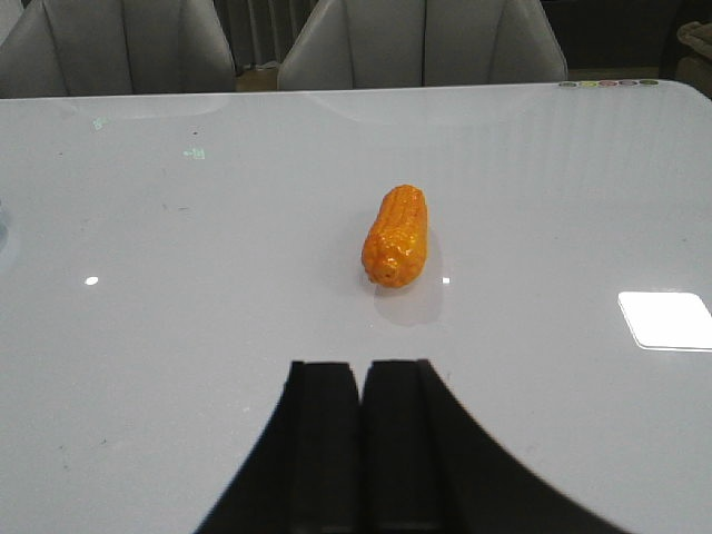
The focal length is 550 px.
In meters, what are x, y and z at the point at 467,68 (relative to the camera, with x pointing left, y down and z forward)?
(-0.200, -0.321, 0.952)

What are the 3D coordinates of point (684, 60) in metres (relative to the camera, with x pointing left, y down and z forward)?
(-0.905, -0.527, 1.503)

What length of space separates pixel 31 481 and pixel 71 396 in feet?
0.192

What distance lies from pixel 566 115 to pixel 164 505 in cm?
64.7

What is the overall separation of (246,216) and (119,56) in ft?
2.782

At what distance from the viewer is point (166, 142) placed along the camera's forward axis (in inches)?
27.67

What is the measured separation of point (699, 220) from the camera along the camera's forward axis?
18.55 inches

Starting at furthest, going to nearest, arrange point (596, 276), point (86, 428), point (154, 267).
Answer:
point (154, 267) > point (596, 276) > point (86, 428)

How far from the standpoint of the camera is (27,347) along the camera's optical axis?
0.380 meters

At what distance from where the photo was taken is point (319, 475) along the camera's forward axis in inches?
3.22

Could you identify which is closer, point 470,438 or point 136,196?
point 470,438

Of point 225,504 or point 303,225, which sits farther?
point 303,225

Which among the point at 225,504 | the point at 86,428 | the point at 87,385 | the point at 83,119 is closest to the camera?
the point at 225,504

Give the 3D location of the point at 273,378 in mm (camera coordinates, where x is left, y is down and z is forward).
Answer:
(49, 78, 342)

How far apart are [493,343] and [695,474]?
12.7 cm

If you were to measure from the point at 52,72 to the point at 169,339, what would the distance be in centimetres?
100.0

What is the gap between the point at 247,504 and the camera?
2.91 inches

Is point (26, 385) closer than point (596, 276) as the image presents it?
Yes

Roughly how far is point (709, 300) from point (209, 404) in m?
0.341

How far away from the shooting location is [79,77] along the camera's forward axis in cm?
115.8

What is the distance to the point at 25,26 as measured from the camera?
109.9 cm

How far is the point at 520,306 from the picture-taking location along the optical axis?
38.8 cm

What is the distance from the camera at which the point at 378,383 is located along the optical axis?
0.106 m
